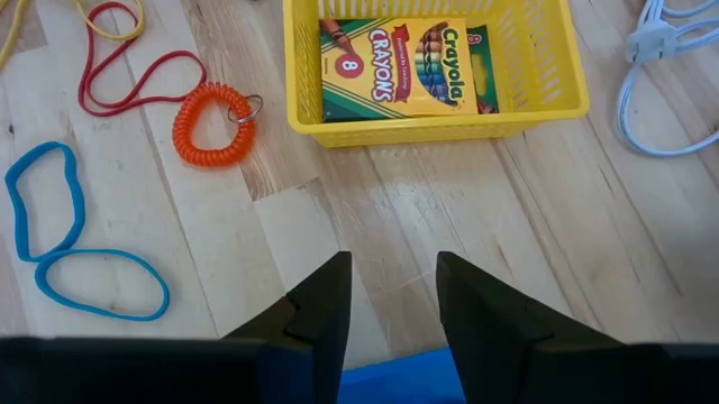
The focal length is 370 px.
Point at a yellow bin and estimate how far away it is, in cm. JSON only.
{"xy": [543, 94], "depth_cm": 21.1}
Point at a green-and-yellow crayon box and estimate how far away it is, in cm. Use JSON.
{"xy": [396, 61], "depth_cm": 23.2}
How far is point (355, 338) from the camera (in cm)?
21.1
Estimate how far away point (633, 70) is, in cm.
24.8
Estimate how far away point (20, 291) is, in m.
0.20
